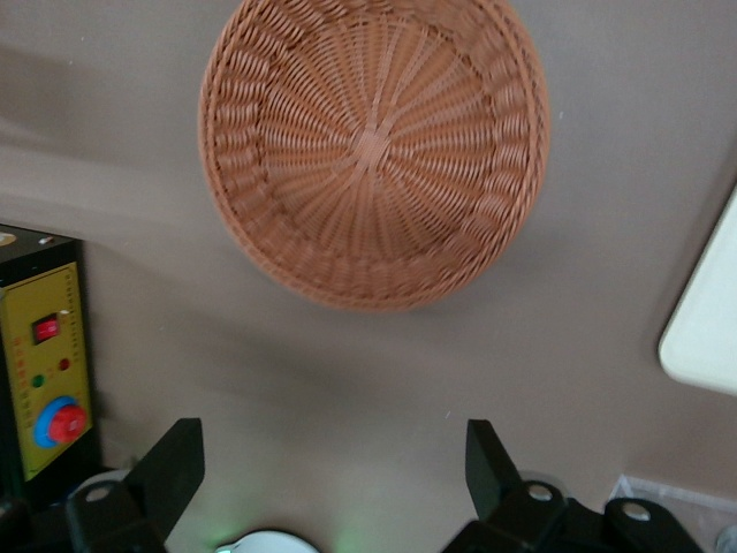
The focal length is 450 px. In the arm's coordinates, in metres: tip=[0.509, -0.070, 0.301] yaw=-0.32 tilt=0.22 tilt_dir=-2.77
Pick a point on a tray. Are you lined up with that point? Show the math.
Tray: pixel (708, 334)
Spot straight below the gripper: (406, 249)
Offset right in the picture ≈ 0.287 m
Offset up in the picture ≈ -0.077 m
Picture right, in the arm's axes = (cos(yaw), sin(yaw)) = (cos(-0.32), sin(-0.32)) = (0.949, -0.315)
Picture up, in the arm's axes = (-sin(yaw), cos(yaw)) = (0.315, 0.949)
Move = offset right × picture right + offset up × picture up = 0.287 × (0.949, -0.315) + (-0.077) × (0.315, 0.949) = (0.248, -0.163) m
Target = tip + move = (0.509, -0.070) + (0.248, -0.163) = (0.757, -0.233) m
Distance to move = √(0.248² + (-0.163)²) = 0.297 m
Lined up (within 0.02 m)? 0.297 ≥ 0.02, so no
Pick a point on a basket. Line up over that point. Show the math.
Basket: pixel (374, 151)
Spot straight below the gripper: (406, 249)
Offset right in the picture ≈ -0.031 m
Offset up in the picture ≈ 0.090 m
Picture right, in the arm's axes = (cos(yaw), sin(yaw)) = (cos(-0.32), sin(-0.32)) = (0.949, -0.315)
Picture up, in the arm's axes = (-sin(yaw), cos(yaw)) = (0.315, 0.949)
Move = offset right × picture right + offset up × picture up = -0.031 × (0.949, -0.315) + 0.090 × (0.315, 0.949) = (-0.001, 0.095) m
Target = tip + move = (0.509, -0.070) + (-0.001, 0.095) = (0.508, 0.025) m
Distance to move = √((-0.001)² + 0.095²) = 0.095 m
Lined up before moving (within 0.02 m)? 0.095 ≥ 0.02, so no
